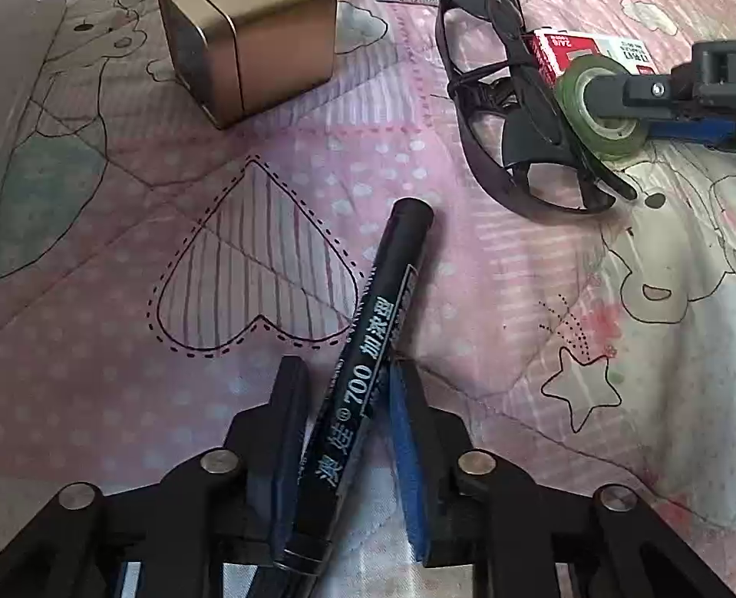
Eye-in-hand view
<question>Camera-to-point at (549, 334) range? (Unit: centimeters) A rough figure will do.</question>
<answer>~14 cm</answer>
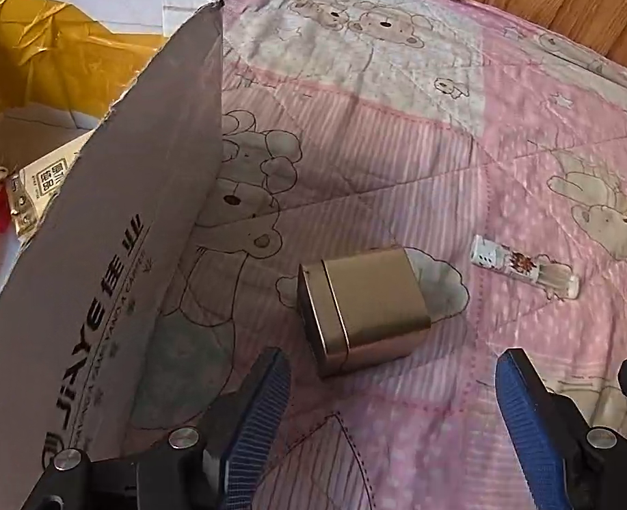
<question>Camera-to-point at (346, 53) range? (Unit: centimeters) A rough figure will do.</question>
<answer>~35 cm</answer>
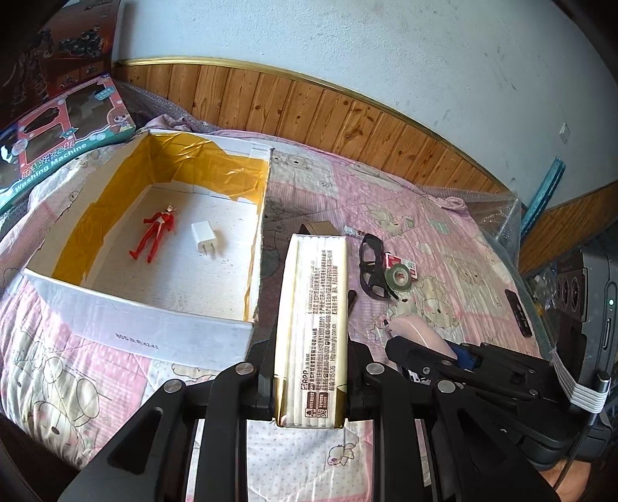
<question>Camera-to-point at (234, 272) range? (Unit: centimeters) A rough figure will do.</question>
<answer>~32 cm</answer>
